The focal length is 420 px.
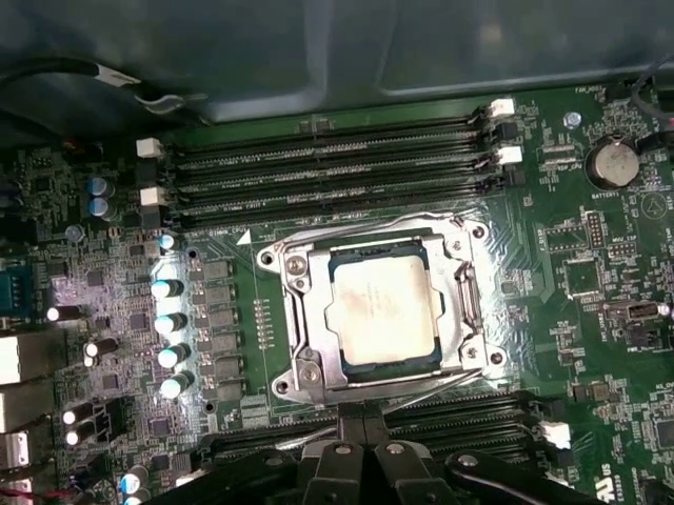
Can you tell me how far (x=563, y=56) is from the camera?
0.553 ft

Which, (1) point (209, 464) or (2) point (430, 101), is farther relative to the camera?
(2) point (430, 101)

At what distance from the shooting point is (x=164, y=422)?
0.177 metres

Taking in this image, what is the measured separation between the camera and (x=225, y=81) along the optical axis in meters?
0.159

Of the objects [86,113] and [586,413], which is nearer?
[86,113]

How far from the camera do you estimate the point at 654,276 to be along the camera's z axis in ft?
0.619

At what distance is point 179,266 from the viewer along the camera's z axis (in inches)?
7.13

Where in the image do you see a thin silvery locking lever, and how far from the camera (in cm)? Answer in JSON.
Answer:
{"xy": [416, 397], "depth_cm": 18.0}

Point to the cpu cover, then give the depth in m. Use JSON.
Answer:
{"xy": [306, 317], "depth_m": 0.177}

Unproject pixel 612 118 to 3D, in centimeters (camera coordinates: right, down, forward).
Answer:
(13.0, -6.5, 19.3)

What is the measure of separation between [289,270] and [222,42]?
0.088 m

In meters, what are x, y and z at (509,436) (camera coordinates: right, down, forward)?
(0.074, 0.076, 0.177)

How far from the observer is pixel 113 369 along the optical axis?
17.8cm

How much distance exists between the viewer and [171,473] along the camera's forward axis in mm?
175

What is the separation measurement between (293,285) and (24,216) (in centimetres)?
11.9

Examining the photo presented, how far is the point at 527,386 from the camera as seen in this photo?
0.183m

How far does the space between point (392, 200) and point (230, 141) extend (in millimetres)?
75

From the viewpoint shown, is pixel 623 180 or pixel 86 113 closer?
pixel 86 113
